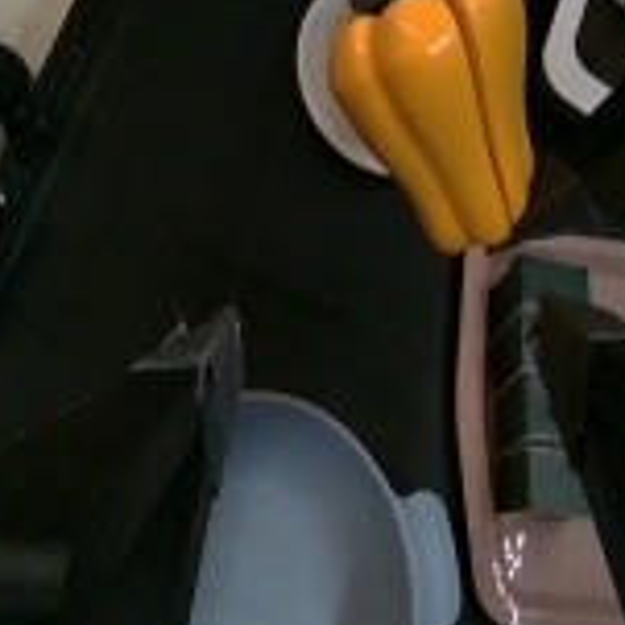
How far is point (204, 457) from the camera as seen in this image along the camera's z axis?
0.411 feet

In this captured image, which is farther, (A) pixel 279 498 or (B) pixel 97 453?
(A) pixel 279 498

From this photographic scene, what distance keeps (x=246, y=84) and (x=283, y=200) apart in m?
0.06

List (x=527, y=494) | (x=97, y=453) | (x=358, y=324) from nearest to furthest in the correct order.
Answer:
(x=97, y=453) → (x=527, y=494) → (x=358, y=324)

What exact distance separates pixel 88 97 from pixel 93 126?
0.044 feet

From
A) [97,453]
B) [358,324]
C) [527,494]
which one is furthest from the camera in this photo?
[358,324]

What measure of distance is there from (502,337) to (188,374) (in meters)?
0.23

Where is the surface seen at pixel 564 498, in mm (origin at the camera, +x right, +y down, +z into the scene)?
(108, 60, 275)

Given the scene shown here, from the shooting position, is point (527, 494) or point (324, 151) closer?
point (527, 494)

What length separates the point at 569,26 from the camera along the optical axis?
1.128 ft

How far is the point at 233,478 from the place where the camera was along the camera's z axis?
0.943 feet

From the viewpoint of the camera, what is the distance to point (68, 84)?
1.101 feet

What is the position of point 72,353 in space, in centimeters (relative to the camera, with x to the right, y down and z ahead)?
(-10.8, 1.4, 30.3)

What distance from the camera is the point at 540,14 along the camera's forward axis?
0.38 meters

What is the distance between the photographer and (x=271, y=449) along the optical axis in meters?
0.28

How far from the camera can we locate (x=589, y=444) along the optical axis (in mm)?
121

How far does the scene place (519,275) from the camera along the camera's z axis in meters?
0.30

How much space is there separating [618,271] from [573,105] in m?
0.07

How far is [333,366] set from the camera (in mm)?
316

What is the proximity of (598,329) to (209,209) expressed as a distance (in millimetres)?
238

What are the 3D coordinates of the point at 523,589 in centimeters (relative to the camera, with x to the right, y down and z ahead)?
(9.7, 9.5, 29.7)
